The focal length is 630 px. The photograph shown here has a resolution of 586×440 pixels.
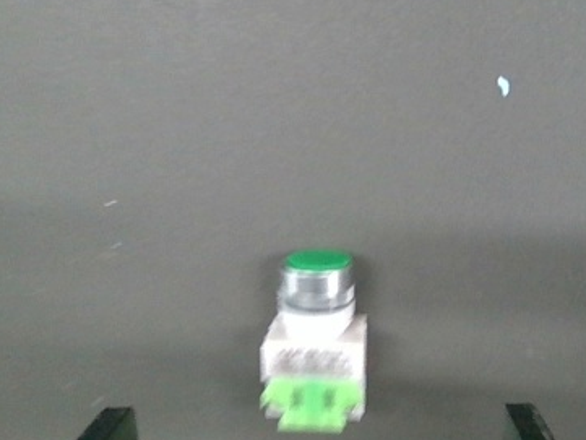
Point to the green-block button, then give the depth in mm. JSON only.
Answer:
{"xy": [315, 361], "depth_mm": 230}

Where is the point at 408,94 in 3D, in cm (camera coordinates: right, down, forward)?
(4.3, -4.7, 23.0)

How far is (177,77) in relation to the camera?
0.241 metres

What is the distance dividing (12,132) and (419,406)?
0.195 meters

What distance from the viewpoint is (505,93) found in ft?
0.738

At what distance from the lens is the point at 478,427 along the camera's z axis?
0.256 m

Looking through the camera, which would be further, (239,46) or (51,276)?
(51,276)

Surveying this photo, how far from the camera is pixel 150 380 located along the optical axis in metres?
0.271

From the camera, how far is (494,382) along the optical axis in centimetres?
25.1

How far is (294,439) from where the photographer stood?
26.9cm

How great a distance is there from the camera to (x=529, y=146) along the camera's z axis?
0.748 ft

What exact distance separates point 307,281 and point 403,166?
57 mm

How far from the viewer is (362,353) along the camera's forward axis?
230mm

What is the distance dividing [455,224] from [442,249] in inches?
0.43

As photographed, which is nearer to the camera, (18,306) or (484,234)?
(484,234)

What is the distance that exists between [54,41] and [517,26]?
171 mm

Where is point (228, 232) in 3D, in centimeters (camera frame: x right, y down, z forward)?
(-2.5, 0.5, 25.2)
